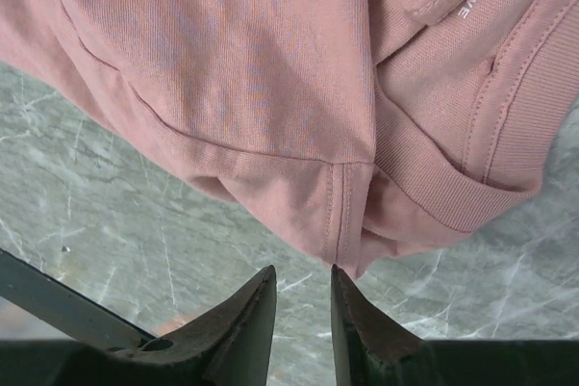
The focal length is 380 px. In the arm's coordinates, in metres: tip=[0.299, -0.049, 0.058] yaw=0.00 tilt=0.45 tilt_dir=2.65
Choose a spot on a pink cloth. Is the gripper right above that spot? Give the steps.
Pink cloth: at (375, 127)
Where the gripper would land: (312, 259)
Gap right in the picture ≈ 0.017 m
Gap up in the picture ≈ 0.052 m
Picture right, in the arm's axes = (cos(yaw), sin(yaw)) = (cos(0.00), sin(0.00)) = (1.000, 0.000)
Picture up, in the arm's axes = (-sin(yaw), cos(yaw)) = (0.000, 1.000)
Move = gap right × picture right + gap up × picture up = 0.017 × (1.000, 0.000) + 0.052 × (0.000, 1.000) = (0.017, 0.052) m
Target = tip + move = (0.299, -0.049) + (0.017, 0.052) = (0.316, 0.003) m
Distance to move = √(0.017² + 0.052²) = 0.055 m
Lined up (within 0.02 m)? 0.055 ≥ 0.02, so no
